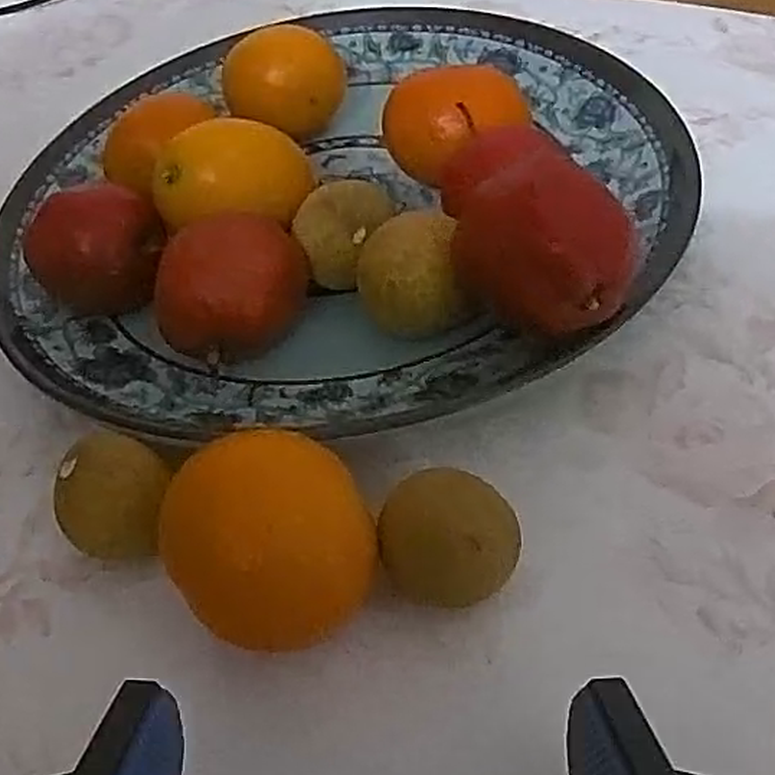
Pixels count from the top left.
In image terms, the vertical direction the orange at (x=270, y=533) must move to reach the blue-patterned plate at (x=333, y=378) is up.
to get centred horizontally in the frame, the orange at (x=270, y=533) needs to go right.
